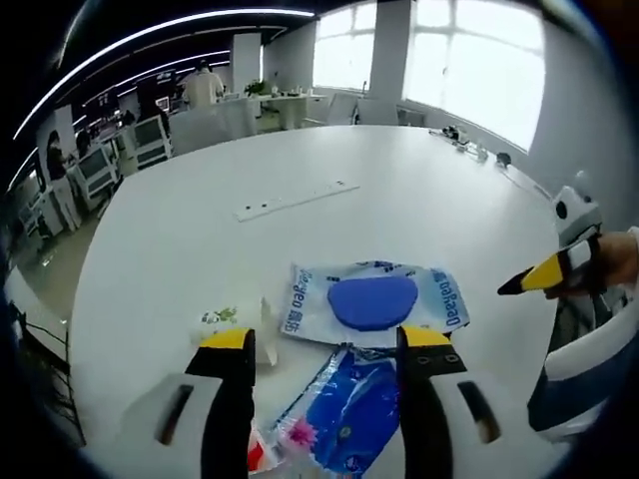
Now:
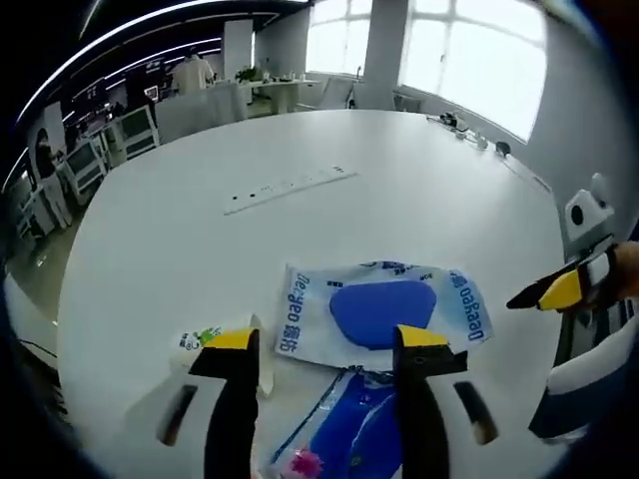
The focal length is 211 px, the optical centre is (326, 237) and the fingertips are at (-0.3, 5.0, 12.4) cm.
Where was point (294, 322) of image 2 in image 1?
[298, 308]
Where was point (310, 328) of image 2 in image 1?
[310, 313]
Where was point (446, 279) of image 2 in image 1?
[428, 275]
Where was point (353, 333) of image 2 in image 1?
[347, 318]
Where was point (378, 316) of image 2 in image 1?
[369, 305]
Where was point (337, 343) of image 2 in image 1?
[333, 326]
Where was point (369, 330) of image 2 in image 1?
[361, 316]
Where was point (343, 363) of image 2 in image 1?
[337, 340]
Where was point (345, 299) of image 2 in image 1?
[341, 291]
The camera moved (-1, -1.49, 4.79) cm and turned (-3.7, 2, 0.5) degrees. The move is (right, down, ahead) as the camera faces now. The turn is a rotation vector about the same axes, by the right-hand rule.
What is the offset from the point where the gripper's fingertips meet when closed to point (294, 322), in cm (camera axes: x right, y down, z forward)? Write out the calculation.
In image 1: (298, 308)
Lens distortion: too large to triangulate
Depth by eye ≈ 19.4 cm
Right of the camera ≈ -3.1 cm
Down from the camera ≈ 8.4 cm
Offset = (right, down, depth) - fingertips = (-3.1, 8.4, 19.4) - (-0.3, 5.0, 12.4) = (-2.8, 3.4, 7.0) cm
Between the fingers? no
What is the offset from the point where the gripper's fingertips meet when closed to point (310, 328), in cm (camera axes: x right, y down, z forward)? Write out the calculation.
In image 1: (310, 313)
Lens distortion: small
Without the rotation = (310, 313) rotated by (3.7, -2, -0.5) degrees = (304, 298)
Shift in y = 298 - 328 = -30 px
Pixels from centre = 298 - 237 = 61 px
Depth = (focal length * move down - pixels from centre * move ahead) / shift = (211 * (-1.49) - 61 * 4.79) / (-30) = (-314.39 - 292.19) / (-30) = -606.58 / (-30) = 20.2 cm
Right of the camera ≈ -1.7 cm
Down from the camera ≈ 9.4 cm
Offset = (right, down, depth) - fingertips = (-1.7, 9.4, 20.2) - (-0.3, 5.0, 12.4) = (-1.4, 4.4, 7.8) cm
Between the fingers? no
